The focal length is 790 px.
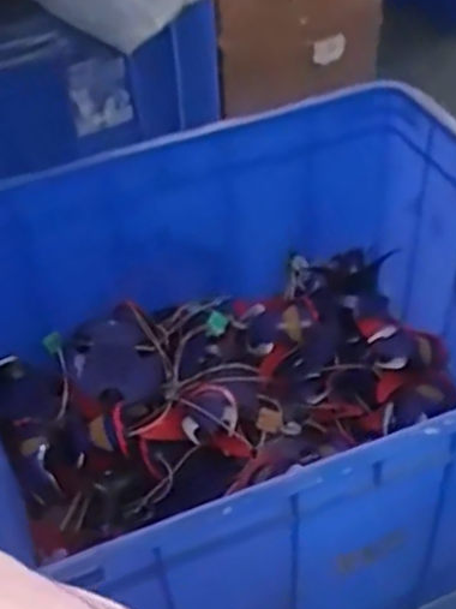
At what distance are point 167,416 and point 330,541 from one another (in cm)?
28.7

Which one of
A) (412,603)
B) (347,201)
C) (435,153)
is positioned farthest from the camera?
(347,201)

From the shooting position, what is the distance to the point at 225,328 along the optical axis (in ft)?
3.145

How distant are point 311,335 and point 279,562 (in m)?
0.408

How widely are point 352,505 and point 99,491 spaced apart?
36.3cm

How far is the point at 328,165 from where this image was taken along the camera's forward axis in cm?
99.1

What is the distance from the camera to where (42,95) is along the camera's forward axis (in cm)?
121.2

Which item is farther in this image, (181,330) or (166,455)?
(181,330)

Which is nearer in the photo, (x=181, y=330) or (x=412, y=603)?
(x=412, y=603)

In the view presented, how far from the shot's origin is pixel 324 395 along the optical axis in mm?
948

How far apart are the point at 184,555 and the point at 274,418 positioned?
0.322 meters

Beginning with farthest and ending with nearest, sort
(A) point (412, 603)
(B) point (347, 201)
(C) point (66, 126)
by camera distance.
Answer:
1. (C) point (66, 126)
2. (B) point (347, 201)
3. (A) point (412, 603)

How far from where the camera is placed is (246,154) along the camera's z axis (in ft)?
3.043

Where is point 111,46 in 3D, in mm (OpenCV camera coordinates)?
(-160, -347, 1170)

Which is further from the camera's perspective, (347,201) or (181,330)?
(347,201)

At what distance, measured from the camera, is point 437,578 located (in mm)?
779

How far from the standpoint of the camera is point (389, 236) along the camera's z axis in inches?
39.89

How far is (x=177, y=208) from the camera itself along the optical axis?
37.73 inches

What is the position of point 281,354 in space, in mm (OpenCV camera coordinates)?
(63, 61, 930)

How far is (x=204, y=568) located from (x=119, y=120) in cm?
88.0

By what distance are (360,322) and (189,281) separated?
0.800 ft

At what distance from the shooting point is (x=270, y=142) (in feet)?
3.036

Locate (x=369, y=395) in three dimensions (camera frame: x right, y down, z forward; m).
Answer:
(0.174, 0.113, 0.965)
